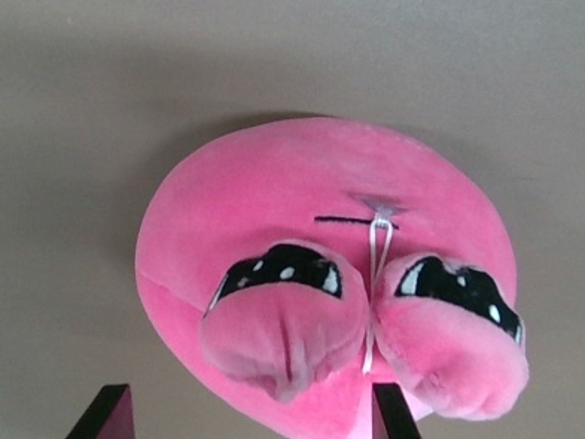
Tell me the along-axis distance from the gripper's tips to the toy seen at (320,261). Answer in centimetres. 3.6 cm
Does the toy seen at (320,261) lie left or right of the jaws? right
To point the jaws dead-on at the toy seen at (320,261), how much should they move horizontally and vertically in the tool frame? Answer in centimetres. right: 2.2 cm / up: 3.4 cm
